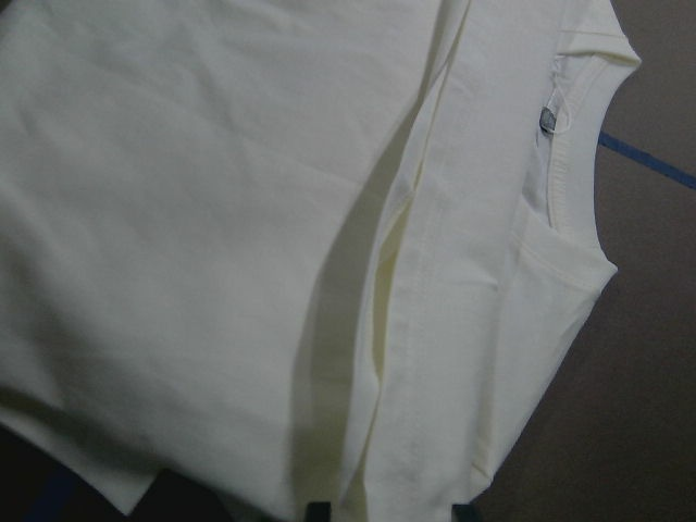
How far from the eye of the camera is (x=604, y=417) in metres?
0.238

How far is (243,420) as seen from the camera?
191 millimetres

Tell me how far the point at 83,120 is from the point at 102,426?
0.132 metres

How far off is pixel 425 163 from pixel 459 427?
0.442 ft

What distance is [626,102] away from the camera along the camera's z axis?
1.088 feet

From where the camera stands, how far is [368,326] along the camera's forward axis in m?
0.213

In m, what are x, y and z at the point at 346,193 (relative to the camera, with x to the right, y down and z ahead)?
(-0.002, -0.033, 0.249)

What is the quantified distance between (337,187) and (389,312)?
70 millimetres

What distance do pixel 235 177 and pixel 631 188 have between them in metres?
0.232

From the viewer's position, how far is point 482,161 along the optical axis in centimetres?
26.4

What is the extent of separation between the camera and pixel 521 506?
0.695 ft

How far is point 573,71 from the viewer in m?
0.330

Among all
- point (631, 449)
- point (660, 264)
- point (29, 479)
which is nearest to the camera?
point (29, 479)

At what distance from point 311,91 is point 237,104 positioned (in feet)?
0.135

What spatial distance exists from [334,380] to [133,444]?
0.079 metres

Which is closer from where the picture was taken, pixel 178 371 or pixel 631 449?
pixel 178 371

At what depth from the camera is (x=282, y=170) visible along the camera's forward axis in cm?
24.4

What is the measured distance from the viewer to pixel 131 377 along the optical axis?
7.35 inches

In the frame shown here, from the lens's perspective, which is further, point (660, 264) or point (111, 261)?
point (660, 264)

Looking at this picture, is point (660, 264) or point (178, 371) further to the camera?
point (660, 264)

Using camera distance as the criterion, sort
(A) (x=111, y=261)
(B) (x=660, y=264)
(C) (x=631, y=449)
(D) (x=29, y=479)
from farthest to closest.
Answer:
(B) (x=660, y=264) → (C) (x=631, y=449) → (A) (x=111, y=261) → (D) (x=29, y=479)

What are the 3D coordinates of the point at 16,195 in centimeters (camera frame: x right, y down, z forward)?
(-13.6, -2.6, 20.5)

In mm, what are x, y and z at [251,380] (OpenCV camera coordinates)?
(-38, 47, 196)
